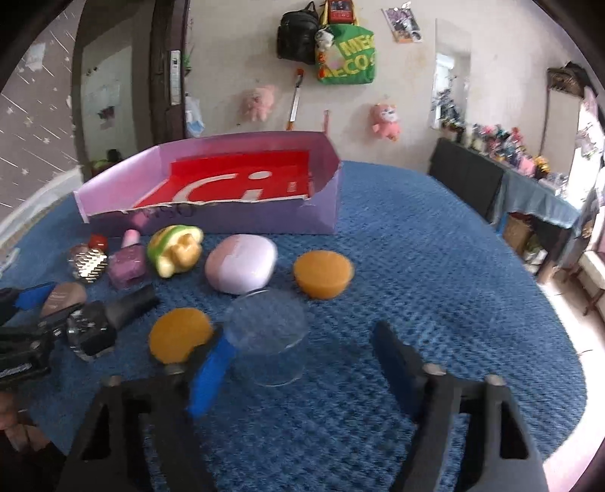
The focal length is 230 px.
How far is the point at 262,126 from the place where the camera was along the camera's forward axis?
48.07 inches

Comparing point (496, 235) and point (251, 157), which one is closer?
point (496, 235)

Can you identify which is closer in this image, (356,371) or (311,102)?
(356,371)

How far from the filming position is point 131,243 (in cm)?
17.6

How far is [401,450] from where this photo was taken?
0.07 m

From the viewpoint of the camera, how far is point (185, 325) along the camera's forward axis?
11.2cm

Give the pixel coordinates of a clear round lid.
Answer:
(267, 329)

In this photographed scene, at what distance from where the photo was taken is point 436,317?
0.14 meters

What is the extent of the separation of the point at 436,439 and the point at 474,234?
0.28 metres

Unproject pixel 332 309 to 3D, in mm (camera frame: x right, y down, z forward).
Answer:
(19, 30, 145)

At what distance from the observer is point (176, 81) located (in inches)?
22.10

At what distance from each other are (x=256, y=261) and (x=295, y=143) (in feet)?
0.93

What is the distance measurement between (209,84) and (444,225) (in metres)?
1.52

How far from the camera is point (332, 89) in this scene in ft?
3.50

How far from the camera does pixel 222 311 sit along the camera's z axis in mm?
140

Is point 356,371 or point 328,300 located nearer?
point 356,371

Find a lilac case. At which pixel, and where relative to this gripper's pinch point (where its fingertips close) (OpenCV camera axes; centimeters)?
(242, 263), offset (-4.1, -3.6, 1.9)

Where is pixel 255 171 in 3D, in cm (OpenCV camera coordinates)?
(-7.9, -15.0, 35.6)

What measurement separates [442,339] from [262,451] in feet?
0.40
